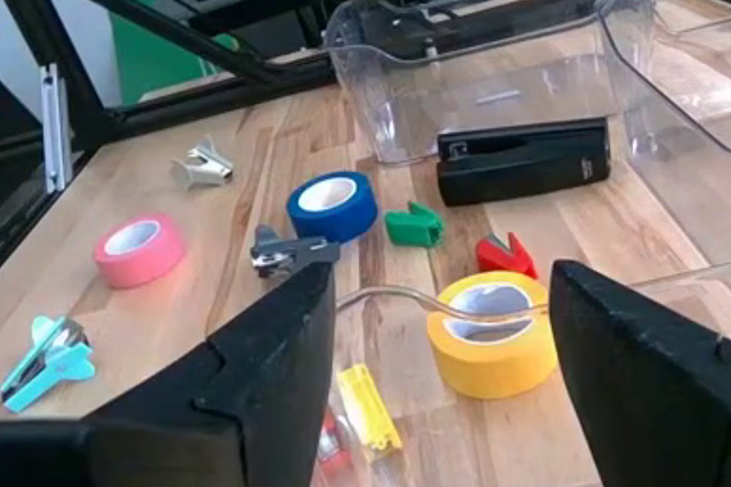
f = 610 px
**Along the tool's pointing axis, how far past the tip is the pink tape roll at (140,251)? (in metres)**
0.29

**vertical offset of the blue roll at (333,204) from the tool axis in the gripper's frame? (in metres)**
down: 0.11

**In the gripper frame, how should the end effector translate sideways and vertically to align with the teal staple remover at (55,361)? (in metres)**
left: 0.21; down: 0.17

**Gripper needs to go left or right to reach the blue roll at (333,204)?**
left

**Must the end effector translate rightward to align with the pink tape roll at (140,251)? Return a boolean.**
False

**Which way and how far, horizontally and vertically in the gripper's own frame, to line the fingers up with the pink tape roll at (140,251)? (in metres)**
left: 0.19; down: 0.14

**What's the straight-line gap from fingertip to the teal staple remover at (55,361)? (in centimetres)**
33

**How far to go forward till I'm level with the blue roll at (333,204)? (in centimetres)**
31

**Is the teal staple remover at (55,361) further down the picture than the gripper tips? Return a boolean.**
True

